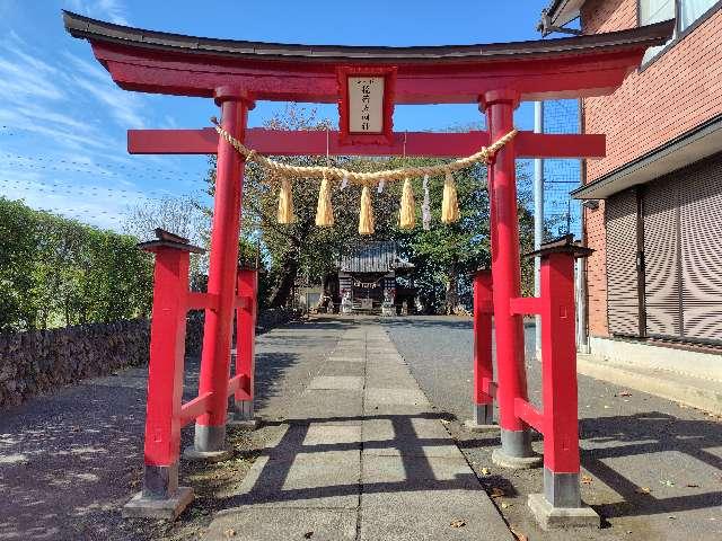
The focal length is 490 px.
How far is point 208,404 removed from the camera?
4090 millimetres

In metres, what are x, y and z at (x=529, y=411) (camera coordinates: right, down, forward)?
(1.24, 1.04, 3.60)

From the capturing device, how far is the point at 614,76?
4.51 metres

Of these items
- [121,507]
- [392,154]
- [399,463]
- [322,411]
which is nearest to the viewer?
[121,507]

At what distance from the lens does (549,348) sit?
9.96 feet

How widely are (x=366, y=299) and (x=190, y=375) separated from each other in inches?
1122

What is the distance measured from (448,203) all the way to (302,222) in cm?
1764

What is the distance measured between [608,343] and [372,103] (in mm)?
7322

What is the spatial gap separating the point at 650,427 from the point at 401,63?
178 inches

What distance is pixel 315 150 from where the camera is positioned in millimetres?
4707

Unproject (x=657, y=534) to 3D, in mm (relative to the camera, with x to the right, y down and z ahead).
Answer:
(1725, 1541, 2848)

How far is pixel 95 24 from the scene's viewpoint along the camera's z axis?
13.6 feet

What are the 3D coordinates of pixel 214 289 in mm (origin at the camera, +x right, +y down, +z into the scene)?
(-1267, 161, 4238)

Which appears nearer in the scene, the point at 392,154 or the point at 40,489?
the point at 40,489

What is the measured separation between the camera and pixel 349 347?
12984mm

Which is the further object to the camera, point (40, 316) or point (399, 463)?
point (40, 316)

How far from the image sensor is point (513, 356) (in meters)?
4.10

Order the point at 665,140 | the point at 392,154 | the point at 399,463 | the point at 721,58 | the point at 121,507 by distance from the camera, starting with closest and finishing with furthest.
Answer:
the point at 121,507 → the point at 399,463 → the point at 392,154 → the point at 721,58 → the point at 665,140

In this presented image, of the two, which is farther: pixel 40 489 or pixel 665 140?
pixel 665 140

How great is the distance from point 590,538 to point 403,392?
4.11 metres

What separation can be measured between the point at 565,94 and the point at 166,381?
4273mm

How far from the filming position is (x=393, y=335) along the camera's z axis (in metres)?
17.9

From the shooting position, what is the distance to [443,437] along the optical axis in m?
4.56
